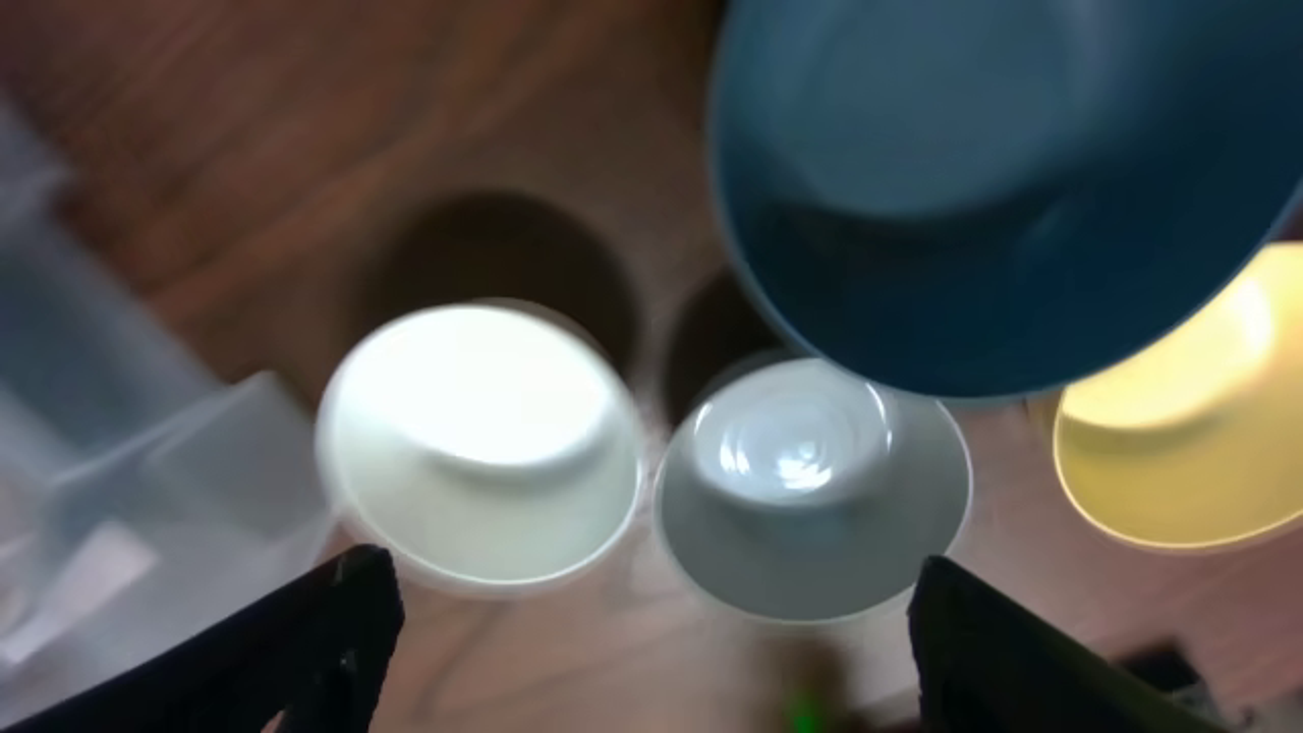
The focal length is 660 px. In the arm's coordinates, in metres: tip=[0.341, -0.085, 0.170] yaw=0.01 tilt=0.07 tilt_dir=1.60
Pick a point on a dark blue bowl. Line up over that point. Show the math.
Dark blue bowl: pixel (1006, 172)
Going straight down, the gripper lands at: (649, 292)
Offset right in the image: about 0.132 m
Offset up in the image: about 0.048 m
Image right, in the arm's axes = (cos(yaw), sin(yaw)) = (cos(0.01), sin(0.01)) = (1.000, 0.010)
Image up, in the arm's axes = (-sin(yaw), cos(yaw)) = (-0.010, 1.000)
Move = offset right * image right + offset up * image up = 0.132 * (1.000, 0.010) + 0.048 * (-0.010, 1.000) = (0.132, 0.049) m
New position = tip + move = (0.341, -0.085) + (0.132, 0.049) = (0.473, -0.036) m
Distance to move = sqrt(0.132^2 + 0.049^2) = 0.141 m
Lined up already (within 0.02 m)? 0.141 >= 0.02, so no
